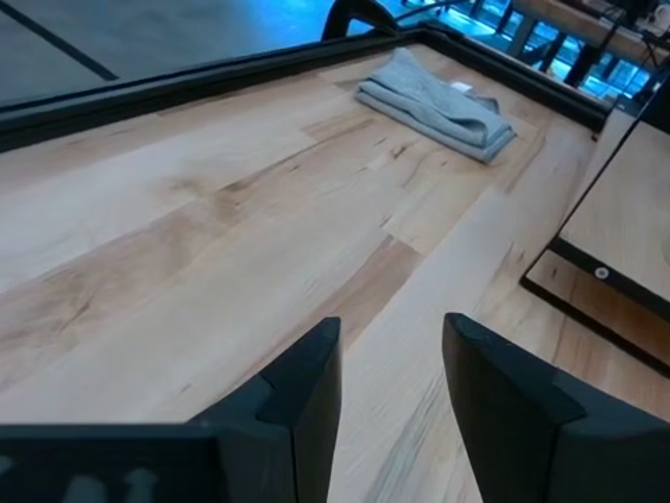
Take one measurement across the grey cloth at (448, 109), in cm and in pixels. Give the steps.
Physical size ≈ 16.3 cm
Edge pixels: (375, 71), (509, 140)
Size in pixels = √((509 − 375)² + (140 − 71)²) = 151 px
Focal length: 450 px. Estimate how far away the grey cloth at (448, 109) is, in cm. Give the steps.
Distance from the camera = focal length × physical size / size in pixels = 450 × 16.3 / 151 = 48.6 cm
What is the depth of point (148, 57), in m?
2.260
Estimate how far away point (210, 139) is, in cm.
33.6
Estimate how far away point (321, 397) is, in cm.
7.4
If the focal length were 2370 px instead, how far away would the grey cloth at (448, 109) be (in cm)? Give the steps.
Distance from the camera = focal length × physical size / size in pixels = 2370 × 16.3 / 151 = 255.8 cm
